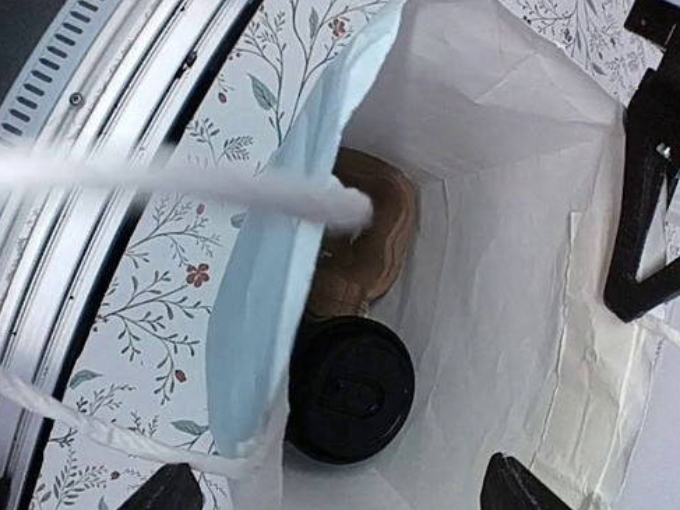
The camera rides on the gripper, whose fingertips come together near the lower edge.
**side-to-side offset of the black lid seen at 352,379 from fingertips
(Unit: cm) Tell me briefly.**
Something like 1.0 centimetres right.

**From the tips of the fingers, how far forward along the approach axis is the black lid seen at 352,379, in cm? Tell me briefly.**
I'd say 13.2 centimetres.

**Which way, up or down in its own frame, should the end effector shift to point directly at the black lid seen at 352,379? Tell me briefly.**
It's down.

